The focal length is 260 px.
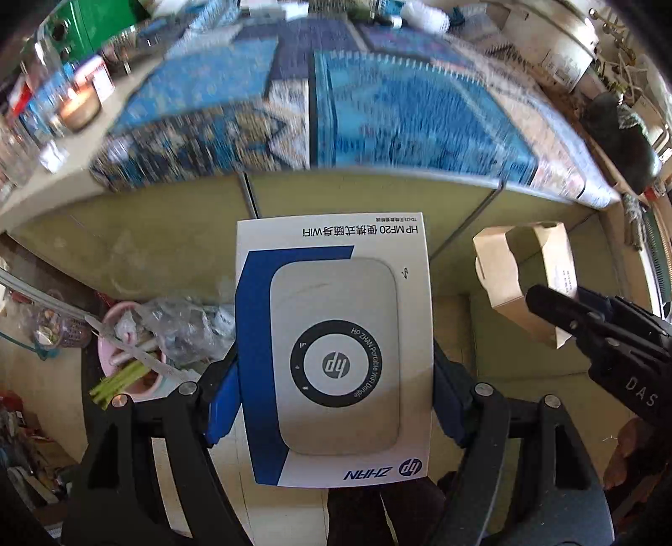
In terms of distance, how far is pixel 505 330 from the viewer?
64.4 cm

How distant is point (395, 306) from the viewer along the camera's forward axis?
0.09m

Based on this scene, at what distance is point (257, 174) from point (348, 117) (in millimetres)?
110

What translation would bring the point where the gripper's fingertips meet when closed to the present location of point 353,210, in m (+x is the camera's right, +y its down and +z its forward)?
(0.022, -0.111, 0.188)

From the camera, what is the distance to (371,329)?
0.09 metres

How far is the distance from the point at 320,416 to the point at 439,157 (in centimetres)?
22.3

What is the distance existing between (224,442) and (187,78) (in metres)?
0.94

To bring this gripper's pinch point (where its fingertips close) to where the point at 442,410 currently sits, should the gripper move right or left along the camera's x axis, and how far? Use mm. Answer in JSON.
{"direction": "right", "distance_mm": 37}

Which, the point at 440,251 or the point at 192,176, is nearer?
the point at 192,176

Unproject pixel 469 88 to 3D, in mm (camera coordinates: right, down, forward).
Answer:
(168, -230, 233)

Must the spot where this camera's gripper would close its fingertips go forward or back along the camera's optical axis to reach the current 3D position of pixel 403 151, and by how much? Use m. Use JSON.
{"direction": "forward", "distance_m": 0.072}

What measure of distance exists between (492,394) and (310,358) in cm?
6.2

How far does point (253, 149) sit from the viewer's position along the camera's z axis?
7.29 inches

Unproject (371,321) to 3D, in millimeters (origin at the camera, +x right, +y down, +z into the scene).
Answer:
(12, 17, 86)

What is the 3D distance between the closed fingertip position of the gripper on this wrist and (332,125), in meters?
0.16

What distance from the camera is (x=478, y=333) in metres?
0.79

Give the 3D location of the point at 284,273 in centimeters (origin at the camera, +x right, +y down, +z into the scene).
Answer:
(-1.8, 0.1, 8.8)

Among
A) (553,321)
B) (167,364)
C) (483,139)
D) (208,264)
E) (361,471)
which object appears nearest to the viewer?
(361,471)

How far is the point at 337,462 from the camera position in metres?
0.08

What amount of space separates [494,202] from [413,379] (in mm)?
329

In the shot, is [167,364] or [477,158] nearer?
[477,158]

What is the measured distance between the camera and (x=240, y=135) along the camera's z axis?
0.17m

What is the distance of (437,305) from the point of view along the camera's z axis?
84.7cm

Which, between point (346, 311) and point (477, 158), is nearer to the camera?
point (346, 311)

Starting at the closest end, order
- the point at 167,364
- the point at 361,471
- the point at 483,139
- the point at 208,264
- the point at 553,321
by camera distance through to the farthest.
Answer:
the point at 361,471 < the point at 553,321 < the point at 483,139 < the point at 208,264 < the point at 167,364

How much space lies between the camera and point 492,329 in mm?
711
